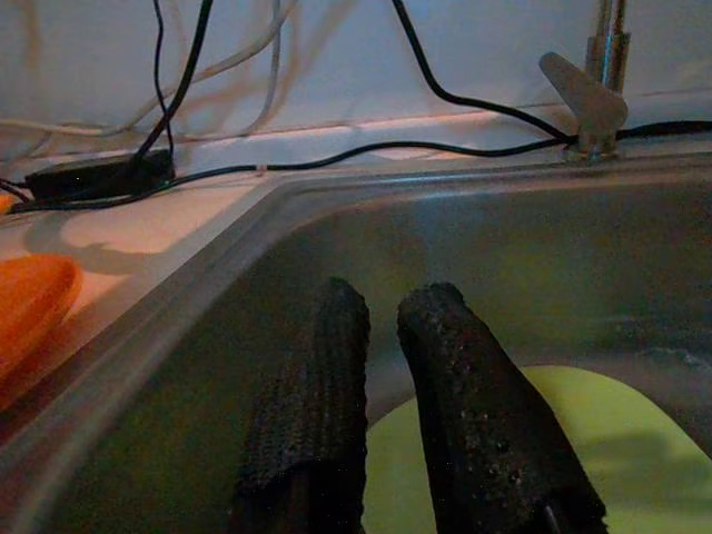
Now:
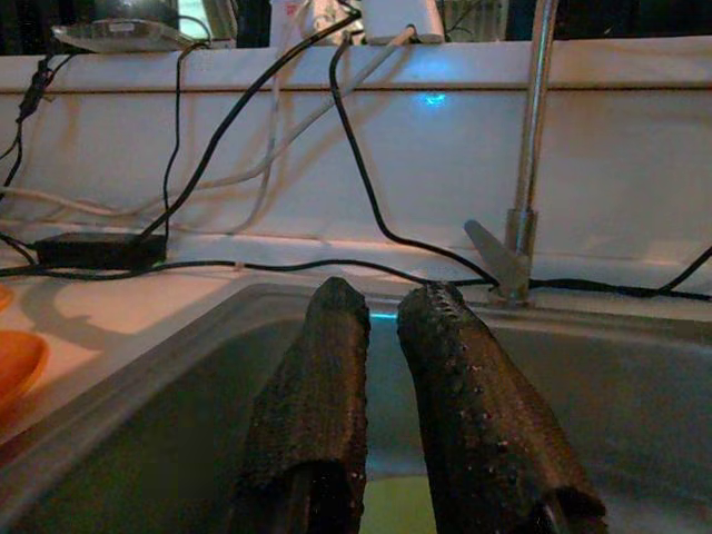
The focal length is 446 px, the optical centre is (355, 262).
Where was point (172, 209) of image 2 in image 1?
[171, 110]
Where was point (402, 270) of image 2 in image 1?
[453, 144]
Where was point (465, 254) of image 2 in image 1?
[532, 111]
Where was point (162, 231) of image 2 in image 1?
[166, 145]
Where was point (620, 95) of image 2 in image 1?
out of view
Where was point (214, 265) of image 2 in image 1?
[231, 172]
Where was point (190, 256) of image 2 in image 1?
[203, 167]
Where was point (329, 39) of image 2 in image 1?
out of view
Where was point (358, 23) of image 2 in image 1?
out of view
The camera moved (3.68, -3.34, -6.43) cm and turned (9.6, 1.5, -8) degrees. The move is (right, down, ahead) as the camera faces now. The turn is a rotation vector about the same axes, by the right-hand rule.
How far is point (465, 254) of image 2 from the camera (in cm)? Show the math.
In image 1: (532, 111)
Lens distortion: small
With the camera's turn undone = (532, 111) rotated by (-9.6, -1.5, 8) degrees = (526, 215)
Parallax in x = 526 - 465 = 61 px
Pixels from centre = 526 - 355 = 171 px
Depth = (focal length * move right - pixels from centre * move ahead) / parallax = (446 * 3.68 - 171 * (-6.43)) / 61 = (1641.28 - (-1099.53)) / 61 = 2740.81 / 61 = 44.9 cm
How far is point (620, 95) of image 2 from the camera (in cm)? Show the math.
In image 1: out of view, so can't triangulate
Estimated depth ~ 40.2 cm
